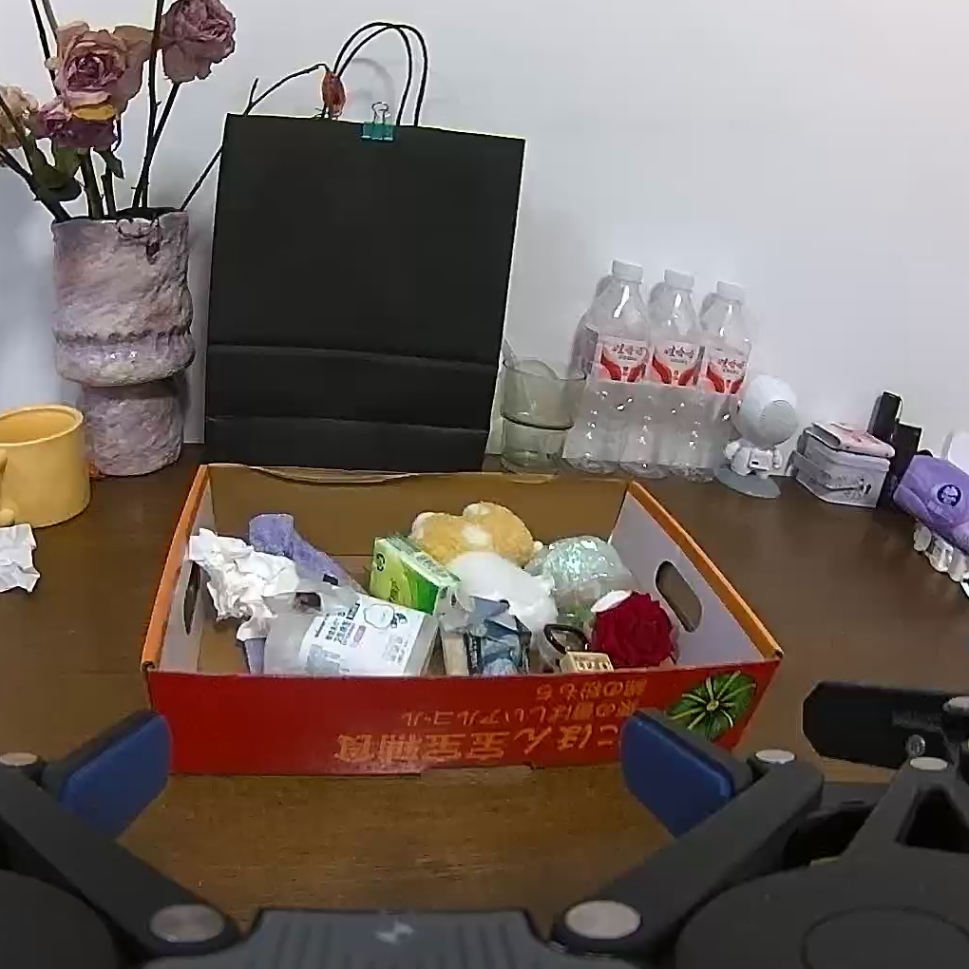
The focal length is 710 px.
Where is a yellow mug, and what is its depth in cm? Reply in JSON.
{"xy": [31, 466], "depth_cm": 51.2}
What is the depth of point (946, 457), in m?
0.655
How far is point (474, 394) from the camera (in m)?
0.625
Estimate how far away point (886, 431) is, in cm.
77.6
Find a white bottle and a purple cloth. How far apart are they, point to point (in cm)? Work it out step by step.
White bottle: pixel (350, 637), depth ≈ 37.8 cm
Purple cloth: pixel (297, 547), depth ≈ 48.6 cm
Offset in the image plane ≈ 6.4 cm
Depth offset = 48.6 − 37.8 = 10.8 cm
Total distance = √(offset in the image plane² + depth offset²) = √(6.4² + 10.8²) = 12.6 cm
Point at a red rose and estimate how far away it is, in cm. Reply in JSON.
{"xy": [632, 630], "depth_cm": 42.8}
